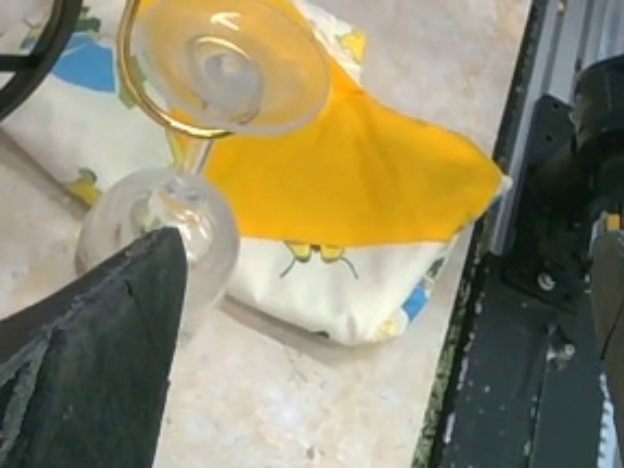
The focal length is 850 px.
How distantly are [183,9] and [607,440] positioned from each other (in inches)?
18.08

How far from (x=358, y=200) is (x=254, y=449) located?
17.0 centimetres

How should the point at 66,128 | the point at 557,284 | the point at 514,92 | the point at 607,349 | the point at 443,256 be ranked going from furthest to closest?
1. the point at 514,92
2. the point at 557,284
3. the point at 443,256
4. the point at 66,128
5. the point at 607,349

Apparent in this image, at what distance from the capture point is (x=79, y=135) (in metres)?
0.51

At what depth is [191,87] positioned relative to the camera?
276mm

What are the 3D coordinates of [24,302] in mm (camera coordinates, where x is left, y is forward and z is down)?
(160, 496, 37)

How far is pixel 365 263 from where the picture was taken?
0.55 meters

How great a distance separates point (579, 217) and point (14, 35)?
42.2 centimetres

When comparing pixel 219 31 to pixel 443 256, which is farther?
pixel 443 256

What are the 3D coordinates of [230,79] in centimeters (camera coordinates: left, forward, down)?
(2.7, 28.5, -5.3)

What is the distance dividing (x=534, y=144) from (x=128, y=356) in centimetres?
61.1

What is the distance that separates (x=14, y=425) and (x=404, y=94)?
2.000 feet

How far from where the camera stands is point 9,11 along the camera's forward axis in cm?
57.0

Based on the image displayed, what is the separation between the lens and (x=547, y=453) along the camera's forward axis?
576 millimetres

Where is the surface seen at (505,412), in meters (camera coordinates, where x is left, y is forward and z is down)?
(-0.132, 0.581, 0.120)

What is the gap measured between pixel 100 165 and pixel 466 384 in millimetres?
278

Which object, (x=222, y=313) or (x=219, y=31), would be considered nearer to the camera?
(x=219, y=31)

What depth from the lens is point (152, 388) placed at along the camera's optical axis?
134 mm

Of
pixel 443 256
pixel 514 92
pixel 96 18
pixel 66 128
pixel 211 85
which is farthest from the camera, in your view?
pixel 514 92

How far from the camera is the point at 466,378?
0.58 metres

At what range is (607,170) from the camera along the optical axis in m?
0.56

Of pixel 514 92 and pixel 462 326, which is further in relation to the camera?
pixel 514 92

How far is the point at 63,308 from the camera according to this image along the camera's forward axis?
11.1 centimetres
